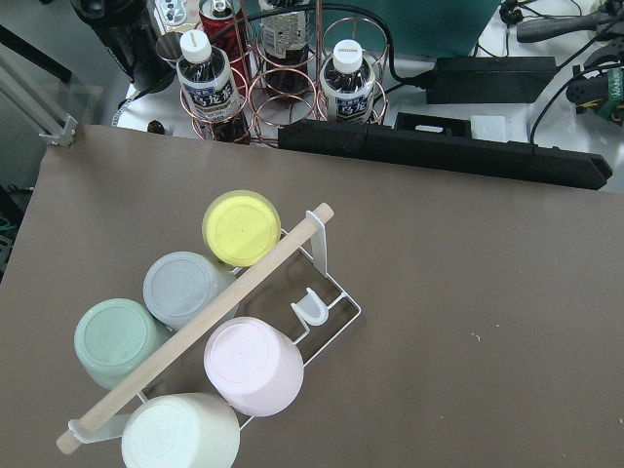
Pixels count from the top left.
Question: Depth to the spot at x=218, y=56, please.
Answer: about 19.9 inches

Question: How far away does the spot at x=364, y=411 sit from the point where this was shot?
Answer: about 18.3 inches

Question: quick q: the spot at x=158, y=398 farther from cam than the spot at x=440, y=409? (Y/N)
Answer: N

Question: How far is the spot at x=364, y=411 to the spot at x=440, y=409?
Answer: about 3.1 inches

